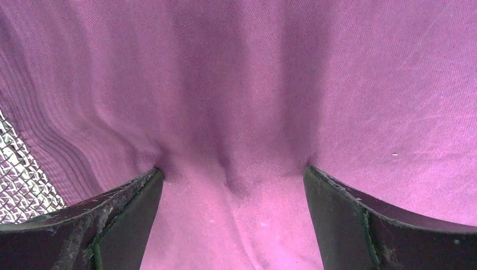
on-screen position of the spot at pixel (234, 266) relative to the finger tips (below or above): Below.
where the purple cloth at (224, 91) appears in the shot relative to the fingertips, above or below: Above.
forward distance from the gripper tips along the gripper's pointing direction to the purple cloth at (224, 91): 1.6 centimeters.
